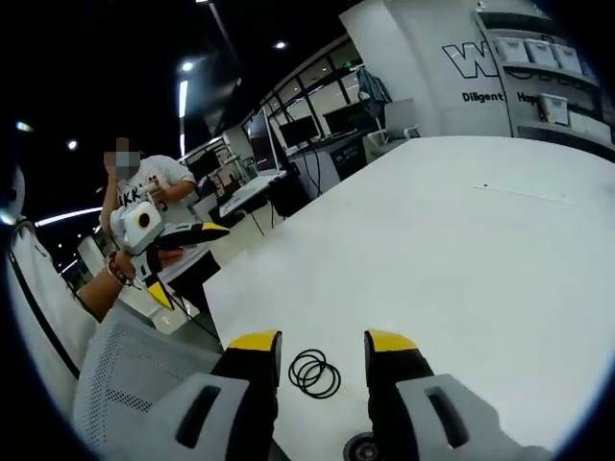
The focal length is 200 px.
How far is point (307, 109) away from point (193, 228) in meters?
4.474

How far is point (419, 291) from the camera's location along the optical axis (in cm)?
23.1

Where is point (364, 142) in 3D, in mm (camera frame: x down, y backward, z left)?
(-1089, -2149, -561)

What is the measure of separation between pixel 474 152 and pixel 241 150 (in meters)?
5.417

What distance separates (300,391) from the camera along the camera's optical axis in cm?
17.8

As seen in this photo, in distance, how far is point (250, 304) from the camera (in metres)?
0.341

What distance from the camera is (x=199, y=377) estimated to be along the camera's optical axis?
5.4cm

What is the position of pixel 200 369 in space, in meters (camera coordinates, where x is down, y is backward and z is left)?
(0.180, -0.198, 0.157)

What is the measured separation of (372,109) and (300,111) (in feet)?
8.527

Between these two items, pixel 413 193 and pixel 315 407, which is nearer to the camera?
pixel 315 407

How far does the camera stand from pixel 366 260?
32.3 centimetres

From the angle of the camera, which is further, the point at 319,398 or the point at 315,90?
the point at 315,90

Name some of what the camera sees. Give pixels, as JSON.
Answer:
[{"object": "rings", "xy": [314, 373]}, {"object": "wheel", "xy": [360, 447]}]

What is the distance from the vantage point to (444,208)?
1.133 ft

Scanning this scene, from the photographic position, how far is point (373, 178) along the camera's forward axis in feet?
2.066

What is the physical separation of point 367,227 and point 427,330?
0.254 meters

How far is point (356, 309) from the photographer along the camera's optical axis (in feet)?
0.825

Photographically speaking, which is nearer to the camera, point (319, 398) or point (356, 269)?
point (319, 398)
